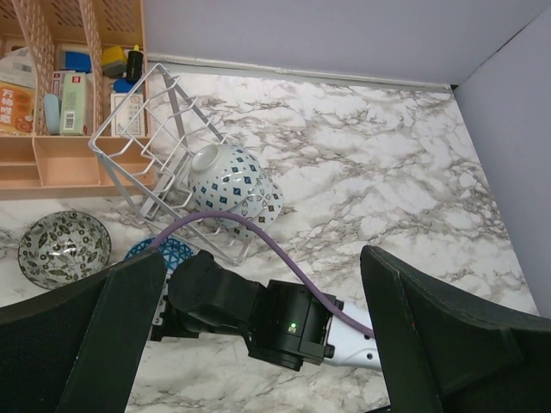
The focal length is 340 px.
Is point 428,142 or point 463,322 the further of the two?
point 428,142

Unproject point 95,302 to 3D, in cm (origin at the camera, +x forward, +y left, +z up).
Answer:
(9.2, 5.1, -2.5)

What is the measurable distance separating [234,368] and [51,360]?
51.9cm

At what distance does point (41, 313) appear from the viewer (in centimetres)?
7.6

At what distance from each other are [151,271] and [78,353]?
0.050 m

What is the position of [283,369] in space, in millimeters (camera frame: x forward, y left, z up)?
(566, -8, -267)

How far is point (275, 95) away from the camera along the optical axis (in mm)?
767

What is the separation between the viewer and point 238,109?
0.722 metres

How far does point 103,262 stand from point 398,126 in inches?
28.52

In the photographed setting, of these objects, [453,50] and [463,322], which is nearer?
[463,322]

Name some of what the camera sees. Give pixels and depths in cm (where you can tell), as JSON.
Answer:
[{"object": "grey-patterned bowl", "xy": [65, 248], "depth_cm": 52.2}, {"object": "wire dish rack", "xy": [151, 142]}]

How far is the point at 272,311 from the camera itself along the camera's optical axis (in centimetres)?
35.3

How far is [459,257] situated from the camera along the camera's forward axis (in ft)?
2.503

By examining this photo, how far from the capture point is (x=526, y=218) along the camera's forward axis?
2.710ft

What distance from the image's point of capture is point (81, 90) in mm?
545

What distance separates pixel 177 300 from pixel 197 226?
0.986 ft

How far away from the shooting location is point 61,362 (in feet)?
0.256

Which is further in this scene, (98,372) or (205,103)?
(205,103)
